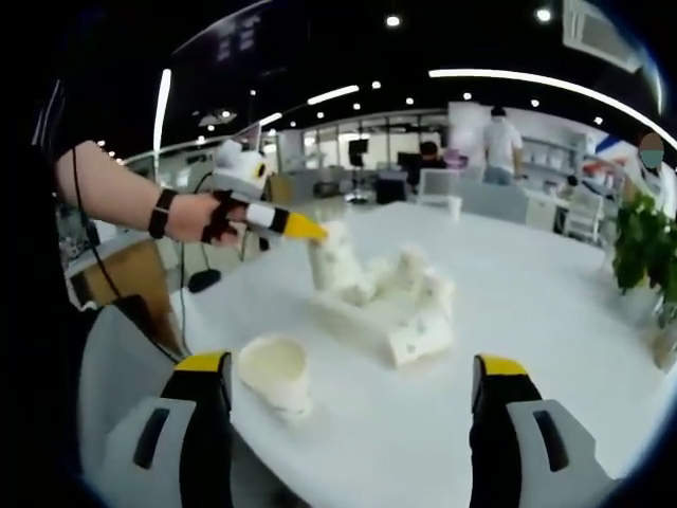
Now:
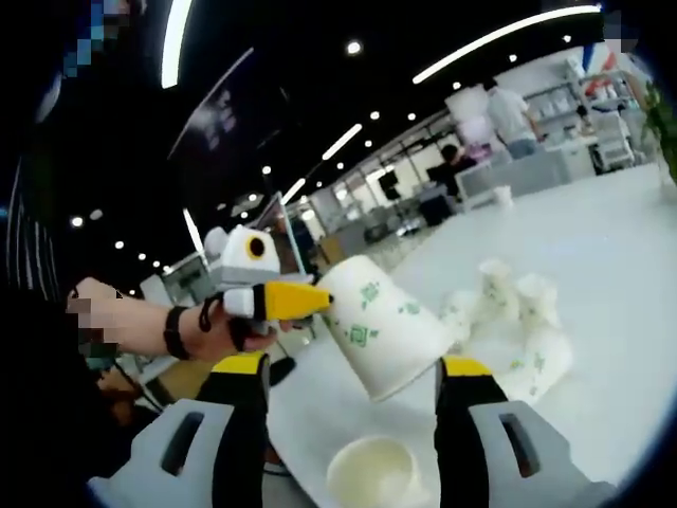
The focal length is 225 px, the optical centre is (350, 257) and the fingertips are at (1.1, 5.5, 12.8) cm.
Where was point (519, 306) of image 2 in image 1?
[422, 285]
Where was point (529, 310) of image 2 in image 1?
[428, 291]
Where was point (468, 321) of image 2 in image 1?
[376, 281]
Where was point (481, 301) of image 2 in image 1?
[393, 271]
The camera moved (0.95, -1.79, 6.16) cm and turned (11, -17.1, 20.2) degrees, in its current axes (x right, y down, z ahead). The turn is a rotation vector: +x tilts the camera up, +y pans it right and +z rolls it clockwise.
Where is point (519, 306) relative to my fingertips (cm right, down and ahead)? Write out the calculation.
In image 1: (422, 285)
Lens distortion: too large to triangulate
Estimated depth ≈ 22.7 cm
Right of the camera ≈ 22.0 cm
Down from the camera ≈ 6.4 cm
From the fingertips = (right, down, depth) − fingertips = (22.0, 6.4, 22.7) − (1.1, 5.5, 12.8) = (20.9, 0.9, 9.9) cm
Between the fingers? no
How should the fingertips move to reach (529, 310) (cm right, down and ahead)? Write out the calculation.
In image 1: (428, 291)
Lens distortion: too large to triangulate
Estimated depth ≈ 20.5 cm
Right of the camera ≈ 21.8 cm
Down from the camera ≈ 6.5 cm
From the fingertips = (right, down, depth) − fingertips = (21.8, 6.5, 20.5) − (1.1, 5.5, 12.8) = (20.7, 1.0, 7.7) cm
Between the fingers? no
